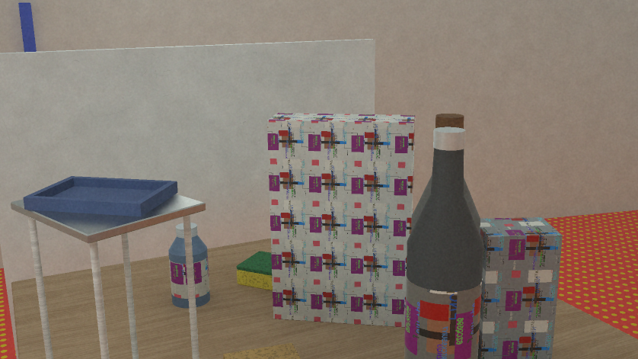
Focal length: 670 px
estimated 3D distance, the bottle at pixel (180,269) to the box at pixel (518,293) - 46cm
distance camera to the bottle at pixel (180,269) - 95cm
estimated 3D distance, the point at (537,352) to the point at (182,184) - 73cm
